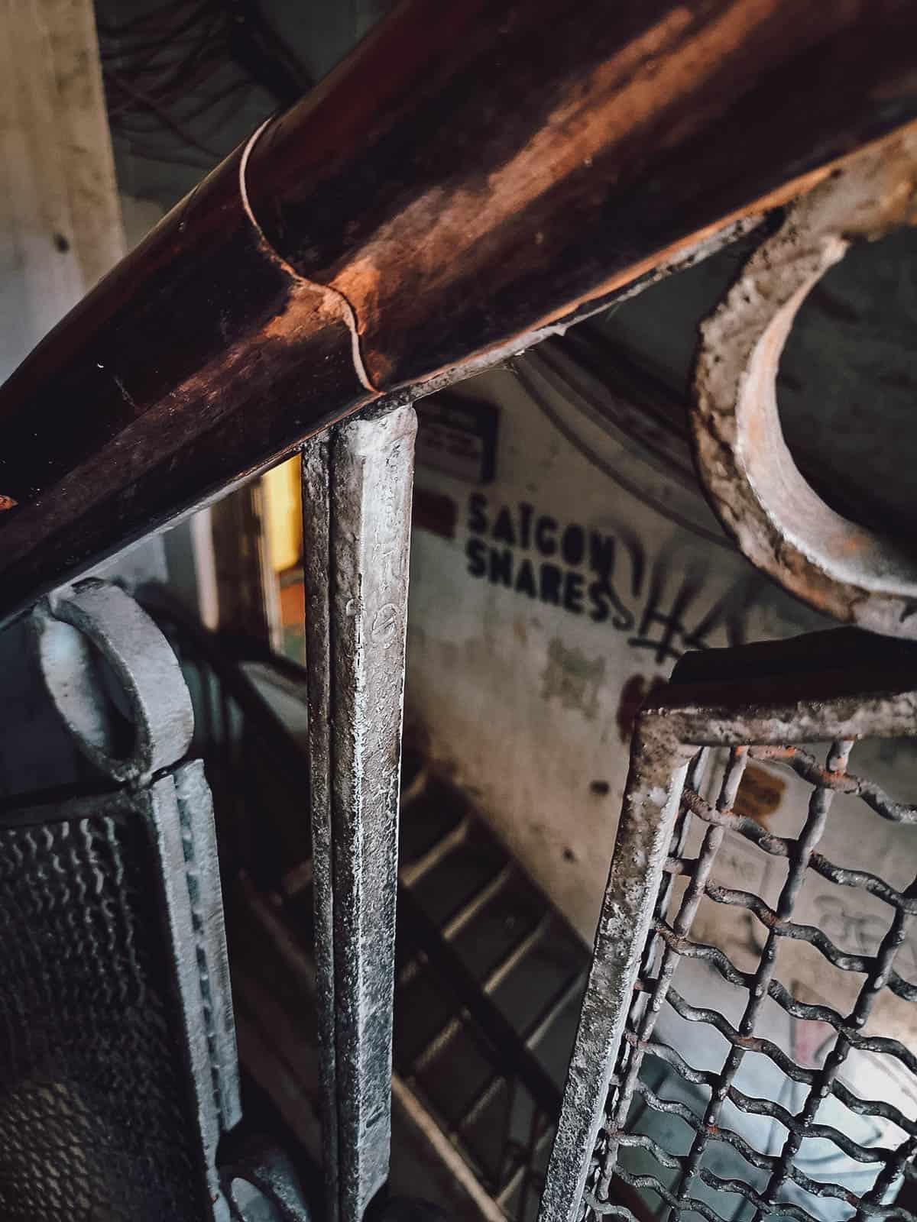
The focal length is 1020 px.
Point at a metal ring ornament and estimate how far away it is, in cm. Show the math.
Pixel: (130, 669)
Endpoints: (66, 590), (164, 767)
Span in pixels = √((164 - 66)² + (767 - 590)²) = 202 px
Real span ≈ 9.5 cm
Distance = focal length × real span / span in pixels = 1020 × 9.5 / 202 = 48.0 cm
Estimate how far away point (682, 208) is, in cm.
26.8
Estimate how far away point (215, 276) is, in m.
0.327
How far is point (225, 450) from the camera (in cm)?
35.3
